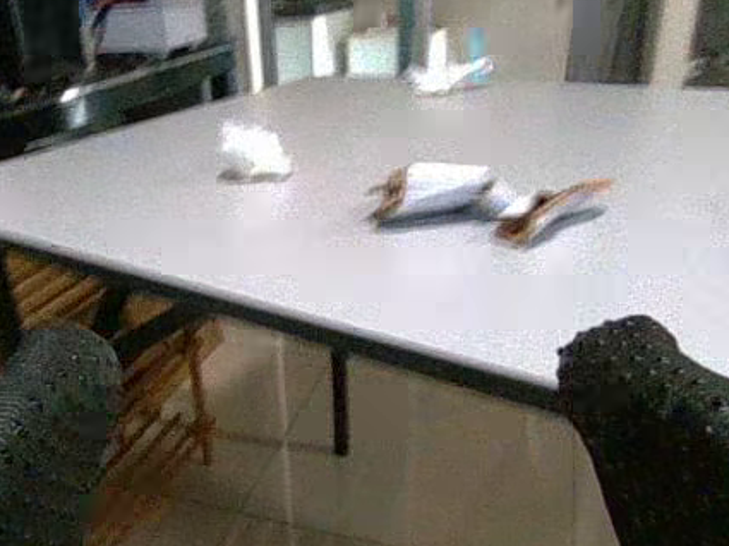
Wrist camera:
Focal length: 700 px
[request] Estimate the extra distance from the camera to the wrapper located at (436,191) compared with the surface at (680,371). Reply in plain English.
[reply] Estimated 388 mm.
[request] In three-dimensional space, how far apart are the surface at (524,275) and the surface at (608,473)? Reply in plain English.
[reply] I'd say 318 mm.
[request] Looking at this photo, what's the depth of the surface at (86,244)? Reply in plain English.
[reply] It's 476 mm away.
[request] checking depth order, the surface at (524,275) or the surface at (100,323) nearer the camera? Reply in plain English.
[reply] The surface at (524,275) is in front.
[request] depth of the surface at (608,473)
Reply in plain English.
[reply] Depth: 94 mm.
